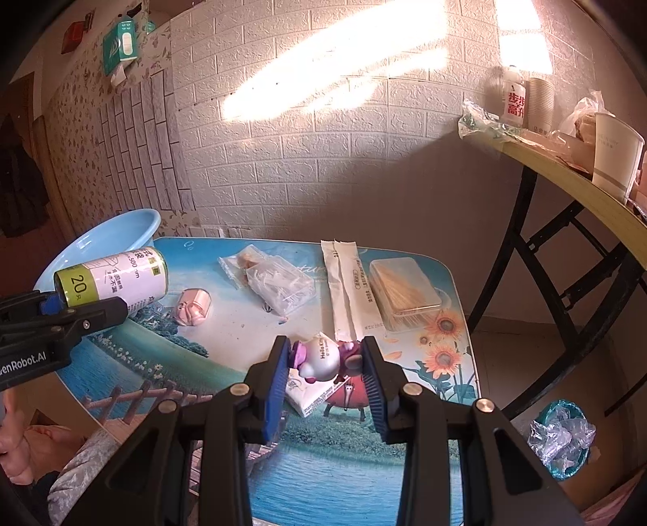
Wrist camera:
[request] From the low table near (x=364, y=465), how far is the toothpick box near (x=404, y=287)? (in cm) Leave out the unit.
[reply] 18.0
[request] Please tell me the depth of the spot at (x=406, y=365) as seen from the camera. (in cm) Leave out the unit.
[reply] 21.3
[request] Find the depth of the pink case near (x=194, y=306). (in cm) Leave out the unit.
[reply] 24.7
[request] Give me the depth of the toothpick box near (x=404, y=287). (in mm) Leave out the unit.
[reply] 255
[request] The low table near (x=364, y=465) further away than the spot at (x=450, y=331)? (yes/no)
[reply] no
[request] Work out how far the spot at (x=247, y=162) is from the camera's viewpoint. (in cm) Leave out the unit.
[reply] 69.3
